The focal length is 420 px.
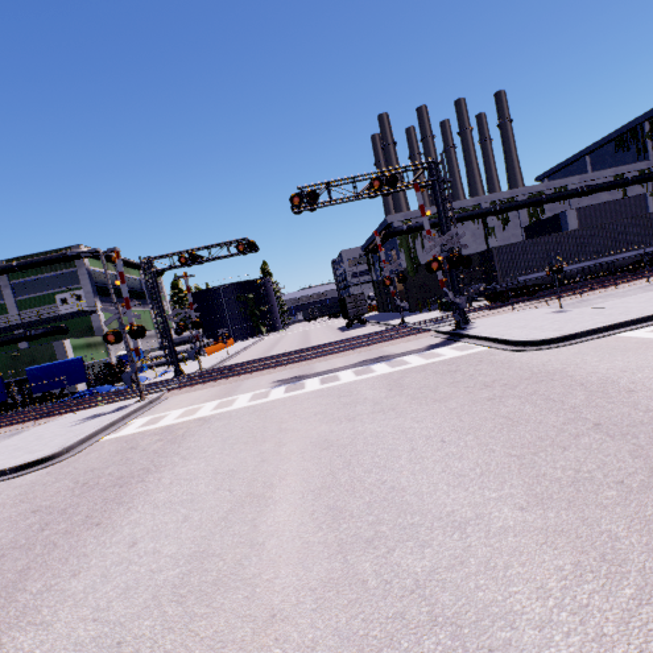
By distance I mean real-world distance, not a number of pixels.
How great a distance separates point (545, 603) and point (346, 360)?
1792cm

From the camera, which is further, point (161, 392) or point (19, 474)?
point (161, 392)

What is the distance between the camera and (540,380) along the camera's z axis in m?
9.81

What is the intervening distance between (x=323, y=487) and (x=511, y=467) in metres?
2.87

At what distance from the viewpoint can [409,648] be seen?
3220 millimetres

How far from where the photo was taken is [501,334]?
54.0ft

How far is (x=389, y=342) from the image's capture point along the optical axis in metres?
23.8

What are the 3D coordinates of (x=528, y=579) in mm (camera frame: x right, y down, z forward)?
(1832, 2300, 3631)

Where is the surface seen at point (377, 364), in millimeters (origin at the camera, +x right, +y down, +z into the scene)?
(2213, 1667, 17701)

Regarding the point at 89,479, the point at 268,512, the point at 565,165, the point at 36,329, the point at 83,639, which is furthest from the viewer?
the point at 565,165

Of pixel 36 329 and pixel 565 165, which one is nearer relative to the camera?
pixel 36 329

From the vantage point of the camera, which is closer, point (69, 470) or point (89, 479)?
point (89, 479)

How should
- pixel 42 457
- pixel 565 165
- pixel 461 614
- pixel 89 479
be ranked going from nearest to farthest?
pixel 461 614
pixel 89 479
pixel 42 457
pixel 565 165

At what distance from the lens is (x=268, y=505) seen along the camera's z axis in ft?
21.2

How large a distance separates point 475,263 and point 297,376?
33916 millimetres

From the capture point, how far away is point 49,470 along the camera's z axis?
1231 cm

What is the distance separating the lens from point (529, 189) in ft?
150

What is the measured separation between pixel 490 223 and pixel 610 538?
154 feet

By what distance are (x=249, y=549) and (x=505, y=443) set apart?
424 centimetres

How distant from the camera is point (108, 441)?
1457 cm

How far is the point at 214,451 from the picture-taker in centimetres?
1022

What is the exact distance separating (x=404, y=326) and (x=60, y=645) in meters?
28.0

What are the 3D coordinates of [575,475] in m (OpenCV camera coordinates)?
(3.21, 1.93, 5.20)
